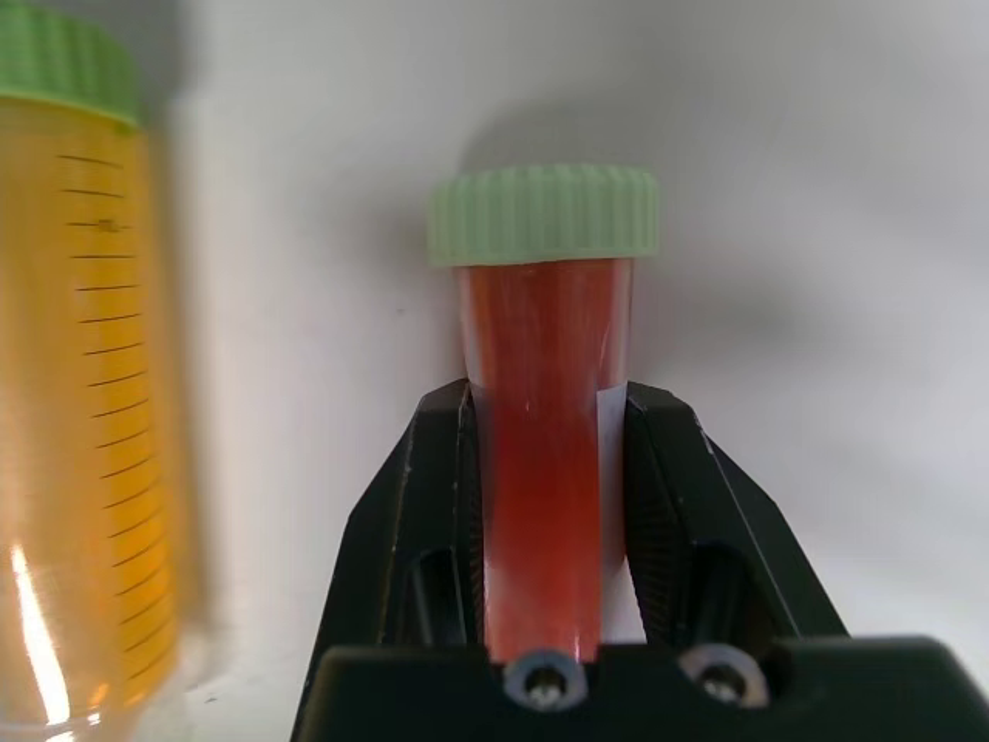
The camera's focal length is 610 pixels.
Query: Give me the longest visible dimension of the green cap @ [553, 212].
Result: approximately 0.031 m
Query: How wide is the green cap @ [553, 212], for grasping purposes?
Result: approximately 0.011 m
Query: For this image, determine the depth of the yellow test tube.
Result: approximately 0.093 m
